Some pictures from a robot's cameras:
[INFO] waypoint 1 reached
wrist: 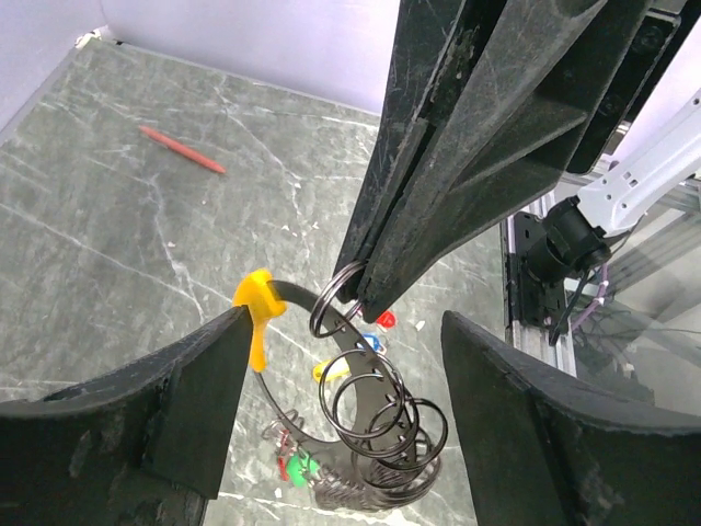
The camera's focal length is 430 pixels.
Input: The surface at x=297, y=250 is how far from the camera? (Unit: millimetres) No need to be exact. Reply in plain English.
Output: 574 mm.
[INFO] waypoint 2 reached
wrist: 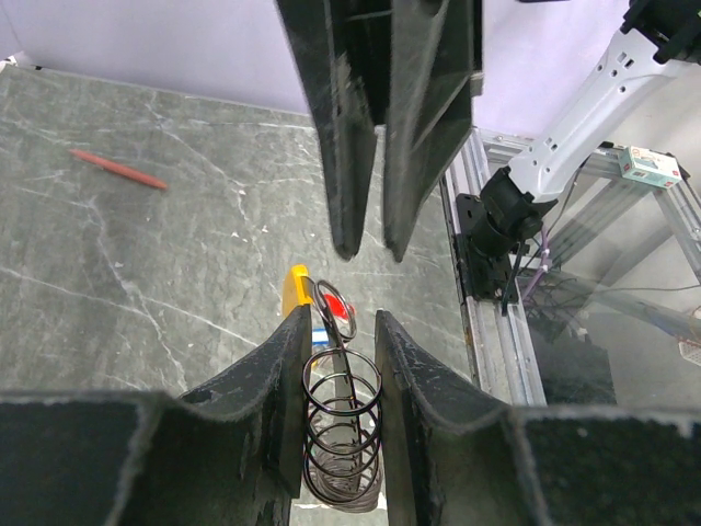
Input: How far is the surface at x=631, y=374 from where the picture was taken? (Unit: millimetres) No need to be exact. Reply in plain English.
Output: 732 mm, roughly.
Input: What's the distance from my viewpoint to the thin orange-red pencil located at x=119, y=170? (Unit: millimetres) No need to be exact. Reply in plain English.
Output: I'd estimate 595 mm.
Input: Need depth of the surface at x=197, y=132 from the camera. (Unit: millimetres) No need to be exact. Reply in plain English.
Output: Maybe 675 mm.
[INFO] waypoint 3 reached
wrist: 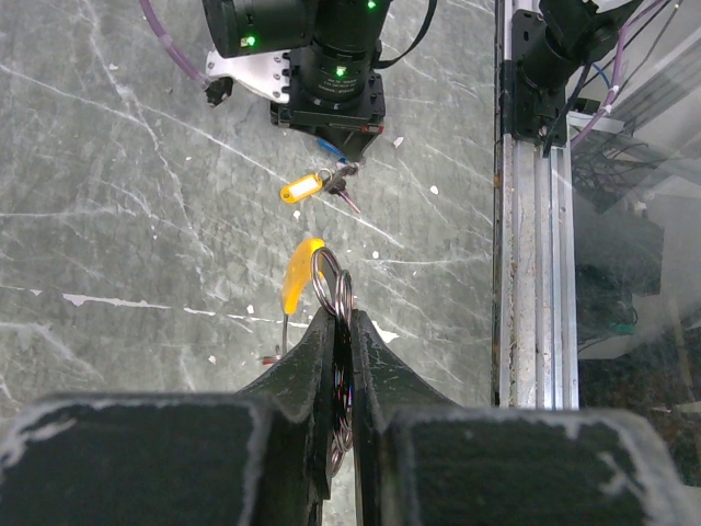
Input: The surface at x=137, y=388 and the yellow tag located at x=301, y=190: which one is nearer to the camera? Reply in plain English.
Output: The surface at x=137, y=388 sits closer.
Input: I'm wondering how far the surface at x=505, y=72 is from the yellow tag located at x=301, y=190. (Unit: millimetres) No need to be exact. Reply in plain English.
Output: Somewhere around 312 mm.
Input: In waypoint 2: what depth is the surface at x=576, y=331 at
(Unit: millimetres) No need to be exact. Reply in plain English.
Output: Its depth is about 722 mm.
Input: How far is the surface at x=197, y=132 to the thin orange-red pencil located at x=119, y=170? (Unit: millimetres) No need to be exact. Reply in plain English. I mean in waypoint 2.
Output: Around 138 mm, point to point.
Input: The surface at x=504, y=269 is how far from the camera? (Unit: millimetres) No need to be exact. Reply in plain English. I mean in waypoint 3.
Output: 482 mm, roughly.
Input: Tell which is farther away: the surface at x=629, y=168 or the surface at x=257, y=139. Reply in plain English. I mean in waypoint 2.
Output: The surface at x=629, y=168 is further away.
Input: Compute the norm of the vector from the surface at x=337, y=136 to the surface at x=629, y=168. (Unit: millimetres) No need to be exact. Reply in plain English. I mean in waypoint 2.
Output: ~941 mm
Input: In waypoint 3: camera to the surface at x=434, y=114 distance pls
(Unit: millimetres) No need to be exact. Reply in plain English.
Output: 522 mm, roughly.
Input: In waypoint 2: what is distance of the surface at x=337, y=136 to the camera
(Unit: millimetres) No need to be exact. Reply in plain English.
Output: Around 142 mm.
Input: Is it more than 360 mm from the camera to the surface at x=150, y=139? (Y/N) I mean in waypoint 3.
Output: Y
